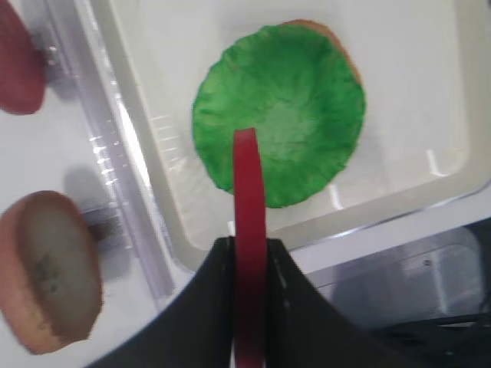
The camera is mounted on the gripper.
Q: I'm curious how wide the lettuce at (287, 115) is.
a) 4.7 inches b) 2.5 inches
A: a
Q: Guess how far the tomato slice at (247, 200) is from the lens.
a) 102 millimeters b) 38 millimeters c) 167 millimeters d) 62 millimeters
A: a
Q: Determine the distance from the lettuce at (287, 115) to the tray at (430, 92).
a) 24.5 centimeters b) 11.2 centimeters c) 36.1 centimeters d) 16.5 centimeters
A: b
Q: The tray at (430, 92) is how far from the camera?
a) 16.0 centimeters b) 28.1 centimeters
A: b
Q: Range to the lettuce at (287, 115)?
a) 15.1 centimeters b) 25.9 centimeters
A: b
